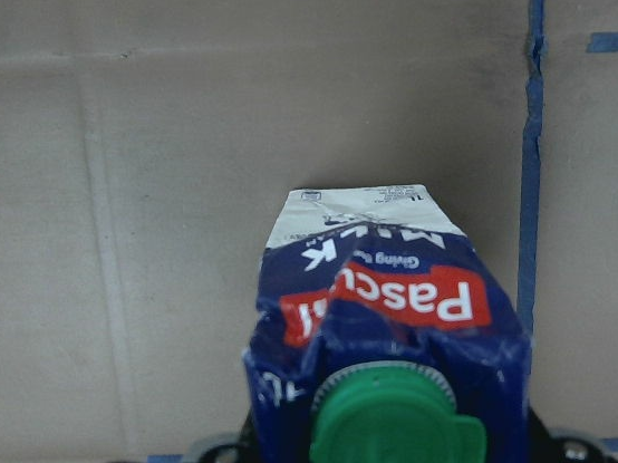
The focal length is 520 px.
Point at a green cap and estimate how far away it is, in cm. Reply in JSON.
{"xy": [386, 422], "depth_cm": 10.9}
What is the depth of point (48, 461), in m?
0.316
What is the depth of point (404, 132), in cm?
27.7
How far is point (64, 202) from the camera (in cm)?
28.5
